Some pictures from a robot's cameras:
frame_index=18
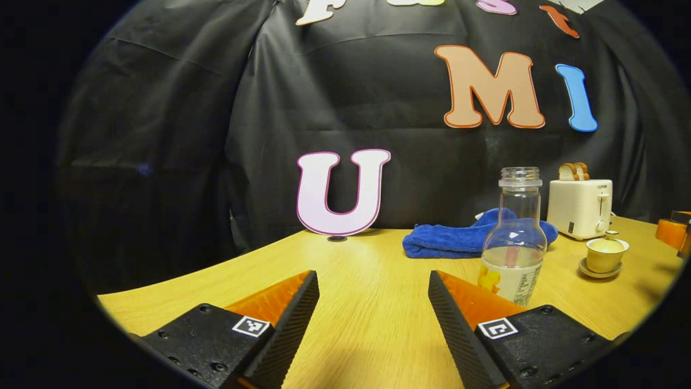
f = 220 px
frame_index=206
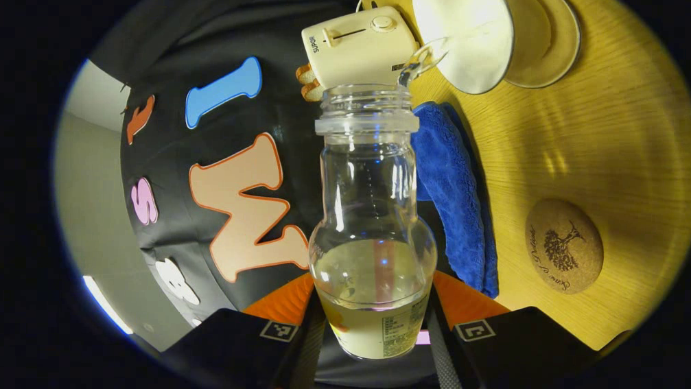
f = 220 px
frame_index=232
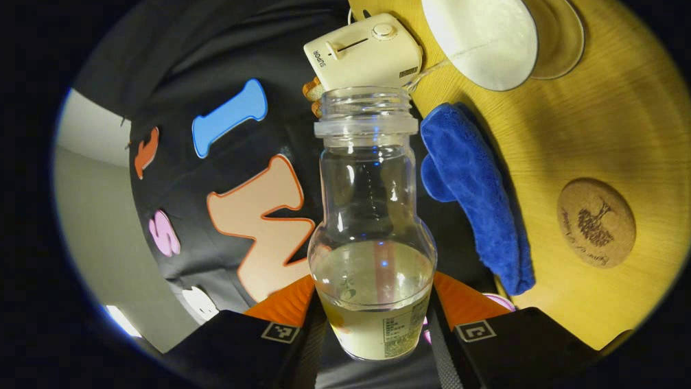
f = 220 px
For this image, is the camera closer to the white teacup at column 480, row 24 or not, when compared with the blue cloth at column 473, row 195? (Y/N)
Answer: Y
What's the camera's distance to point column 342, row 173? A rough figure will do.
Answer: approximately 9 centimeters
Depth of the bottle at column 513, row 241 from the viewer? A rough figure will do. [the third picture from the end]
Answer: approximately 14 centimeters
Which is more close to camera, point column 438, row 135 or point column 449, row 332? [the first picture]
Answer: point column 449, row 332
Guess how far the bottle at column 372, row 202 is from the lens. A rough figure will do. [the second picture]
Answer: approximately 9 centimeters
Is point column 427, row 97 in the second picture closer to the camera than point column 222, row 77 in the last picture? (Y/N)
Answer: Y
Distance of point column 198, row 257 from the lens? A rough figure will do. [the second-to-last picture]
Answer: approximately 63 centimeters
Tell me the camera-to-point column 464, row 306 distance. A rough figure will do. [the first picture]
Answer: approximately 9 centimeters
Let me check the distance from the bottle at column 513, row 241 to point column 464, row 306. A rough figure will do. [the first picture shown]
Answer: approximately 10 centimeters
